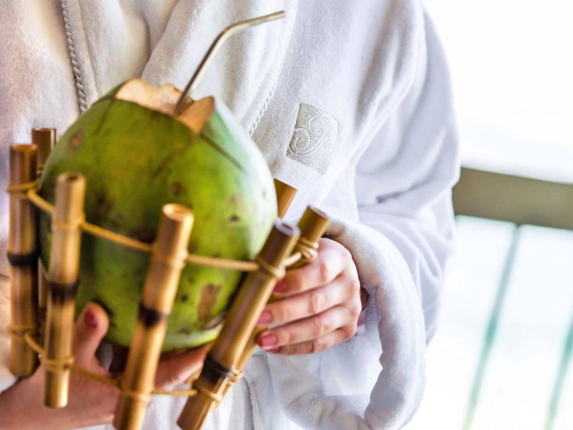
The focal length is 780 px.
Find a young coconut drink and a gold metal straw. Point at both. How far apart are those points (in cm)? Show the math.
Young coconut drink: pixel (151, 180), depth: about 50.4 cm
Gold metal straw: pixel (214, 51), depth: about 52.6 cm
Offset in the image plane: about 9.6 cm
Depth offset = 52.6 - 50.4 = 2.2 cm
Distance = sqrt(offset in the image plane^2 + depth offset^2) = sqrt(9.6^2 + 2.2^2) = 9.8 cm
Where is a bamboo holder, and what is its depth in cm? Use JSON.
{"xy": [62, 286], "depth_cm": 49.1}
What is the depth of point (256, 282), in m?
0.511
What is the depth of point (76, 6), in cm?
76.6
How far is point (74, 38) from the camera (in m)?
0.765
